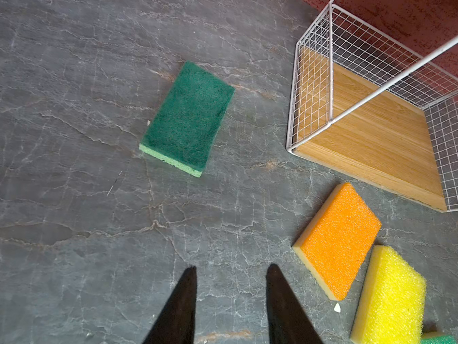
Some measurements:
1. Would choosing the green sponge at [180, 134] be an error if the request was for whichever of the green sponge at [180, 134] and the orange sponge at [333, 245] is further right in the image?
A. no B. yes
B
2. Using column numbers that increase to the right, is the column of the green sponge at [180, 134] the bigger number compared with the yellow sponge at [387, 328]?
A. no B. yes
A
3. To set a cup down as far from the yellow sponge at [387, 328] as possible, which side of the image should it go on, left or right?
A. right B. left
B
